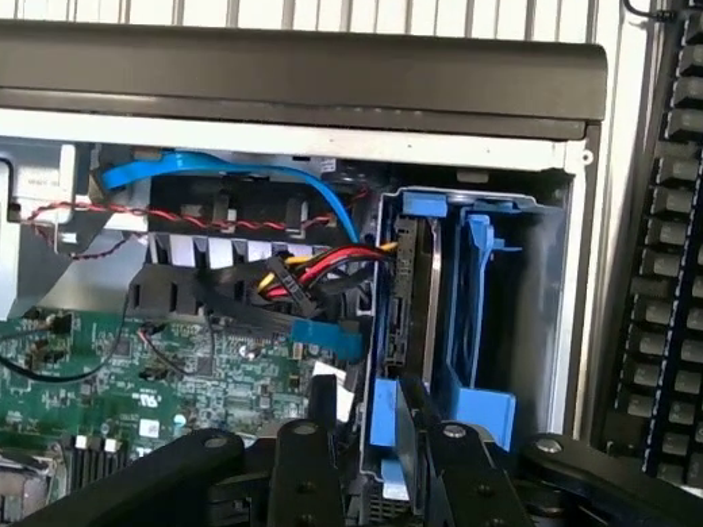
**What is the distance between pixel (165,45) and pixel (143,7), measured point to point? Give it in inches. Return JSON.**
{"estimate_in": 8.5}

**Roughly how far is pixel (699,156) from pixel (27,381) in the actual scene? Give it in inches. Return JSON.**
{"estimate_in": 18.2}

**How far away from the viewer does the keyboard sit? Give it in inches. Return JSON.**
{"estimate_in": 12.8}

